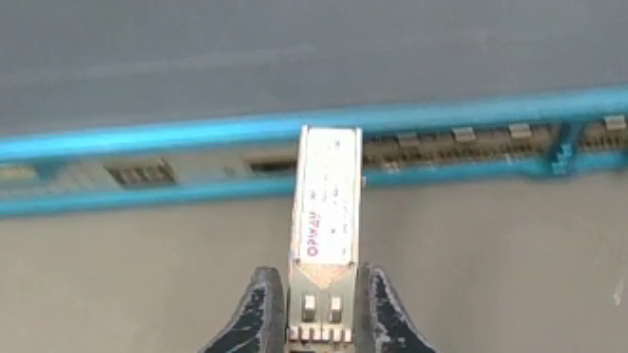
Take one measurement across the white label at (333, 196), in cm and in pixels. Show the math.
Actual size ~ 1.2 cm
Opposite edges: (300, 195), (357, 198)
Size in pixels = sqrt((357 - 300)**2 + (198 - 195)**2) = 57 px
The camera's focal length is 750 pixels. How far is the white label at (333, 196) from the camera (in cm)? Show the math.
Distance = focal length * actual size / size in pixels = 750 * 1.2 / 57 = 15.8 cm
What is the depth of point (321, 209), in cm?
15.0
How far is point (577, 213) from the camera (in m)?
0.20
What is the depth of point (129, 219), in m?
0.21
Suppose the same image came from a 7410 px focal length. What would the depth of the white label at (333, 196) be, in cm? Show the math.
Distance = focal length * actual size / size in pixels = 7410 * 1.2 / 57 = 156.0 cm
